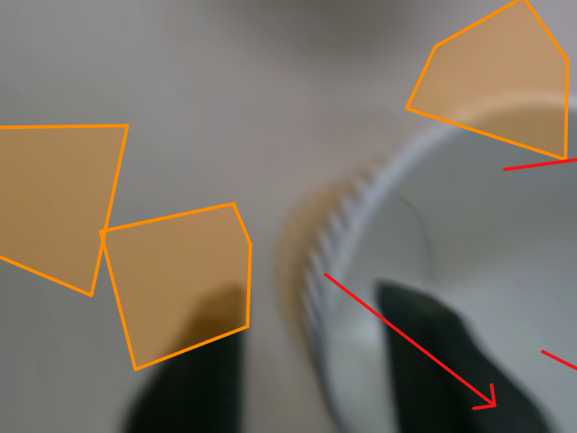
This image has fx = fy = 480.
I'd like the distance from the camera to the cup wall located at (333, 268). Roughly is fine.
9 centimeters
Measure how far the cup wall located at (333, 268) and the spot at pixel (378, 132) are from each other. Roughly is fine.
8 centimeters
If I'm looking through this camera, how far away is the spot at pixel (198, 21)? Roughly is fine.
15 centimeters
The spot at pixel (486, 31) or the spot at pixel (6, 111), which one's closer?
the spot at pixel (6, 111)
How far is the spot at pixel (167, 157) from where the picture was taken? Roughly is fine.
15 centimeters
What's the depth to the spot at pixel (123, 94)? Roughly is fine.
14 centimeters
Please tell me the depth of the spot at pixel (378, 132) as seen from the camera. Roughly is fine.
16 centimeters
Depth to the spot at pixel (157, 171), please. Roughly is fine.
15 centimeters
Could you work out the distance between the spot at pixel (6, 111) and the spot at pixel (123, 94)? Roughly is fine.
3 centimeters
